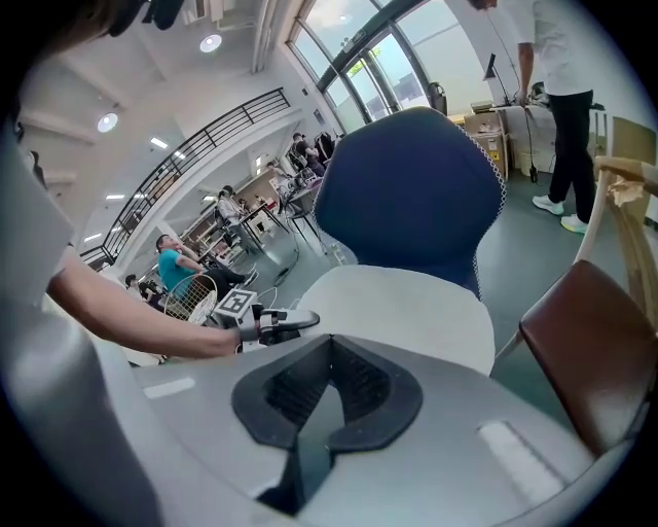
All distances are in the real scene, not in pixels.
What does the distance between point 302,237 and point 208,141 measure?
4.245 m

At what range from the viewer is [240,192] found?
4.409 meters

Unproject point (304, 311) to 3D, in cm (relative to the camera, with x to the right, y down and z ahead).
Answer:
(-4.8, 9.2, 27.2)

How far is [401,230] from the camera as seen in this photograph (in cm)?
36.1

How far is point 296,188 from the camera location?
1.223 meters

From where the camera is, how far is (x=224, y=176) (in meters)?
4.158

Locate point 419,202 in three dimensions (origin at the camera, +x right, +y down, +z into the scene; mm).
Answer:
(191, -125, 298)

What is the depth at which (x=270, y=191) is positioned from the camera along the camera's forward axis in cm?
476.6

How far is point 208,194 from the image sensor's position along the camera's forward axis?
4.450 meters

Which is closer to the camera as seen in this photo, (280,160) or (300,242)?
(300,242)

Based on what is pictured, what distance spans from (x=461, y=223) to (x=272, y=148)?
5.805 metres

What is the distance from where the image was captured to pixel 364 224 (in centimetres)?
40.2

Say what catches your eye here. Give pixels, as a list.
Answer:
- cushion (401, 308)

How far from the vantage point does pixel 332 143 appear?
333.6cm

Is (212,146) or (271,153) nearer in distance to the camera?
(212,146)

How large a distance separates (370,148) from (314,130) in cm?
474.2

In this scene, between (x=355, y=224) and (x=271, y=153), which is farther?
(x=271, y=153)

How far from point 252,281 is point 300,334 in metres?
2.075
